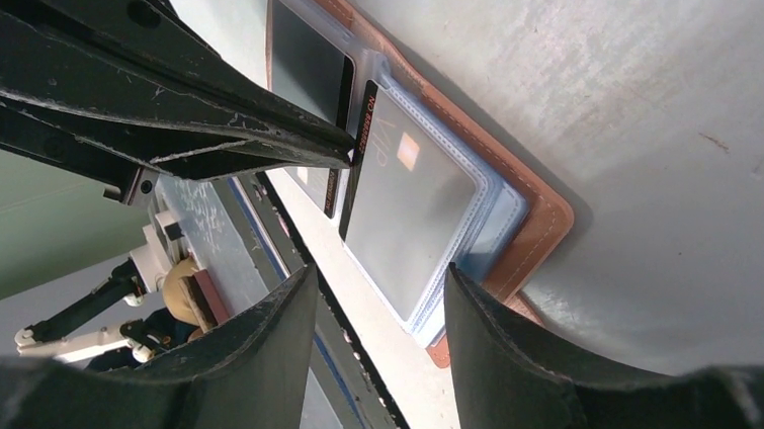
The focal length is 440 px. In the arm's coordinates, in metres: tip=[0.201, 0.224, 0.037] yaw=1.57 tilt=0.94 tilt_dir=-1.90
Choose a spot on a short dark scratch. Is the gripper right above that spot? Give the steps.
Short dark scratch: at (722, 145)
Spot straight below the gripper: (419, 254)
Offset right in the image ≈ 0.068 m
Offset up in the image ≈ 0.067 m
Image right, in the arm's axes = (cos(yaw), sin(yaw)) = (cos(1.57), sin(1.57)) = (0.001, 1.000)
Image up, in the arm's axes = (-sin(yaw), cos(yaw)) = (-1.000, 0.001)
Move = offset right × image right + offset up × image up = 0.068 × (0.001, 1.000) + 0.067 × (-1.000, 0.001) = (-0.067, 0.068) m
Goal = tip + move = (0.201, 0.224) + (-0.067, 0.068) = (0.134, 0.292) m
Distance to move = √((-0.067)² + 0.068²) = 0.095 m
Lined up (within 0.02 m)? 0.095 ≥ 0.02, so no
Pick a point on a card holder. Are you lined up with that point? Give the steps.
Card holder: at (545, 228)
Spot straight below the gripper: (419, 254)
Offset right in the image ≈ 0.041 m
Offset up in the image ≈ 0.033 m
Image right, in the arm's axes = (cos(yaw), sin(yaw)) = (cos(1.57), sin(1.57)) = (0.001, 1.000)
Image up, in the arm's axes = (-sin(yaw), cos(yaw)) = (-1.000, 0.001)
Move = offset right × image right + offset up × image up = 0.041 × (0.001, 1.000) + 0.033 × (-1.000, 0.001) = (-0.033, 0.041) m
Goal = tip + move = (0.201, 0.224) + (-0.033, 0.041) = (0.168, 0.265) m
Distance to move = √((-0.033)² + 0.041²) = 0.053 m
Lined up (within 0.02 m)? 0.053 ≥ 0.02, so no
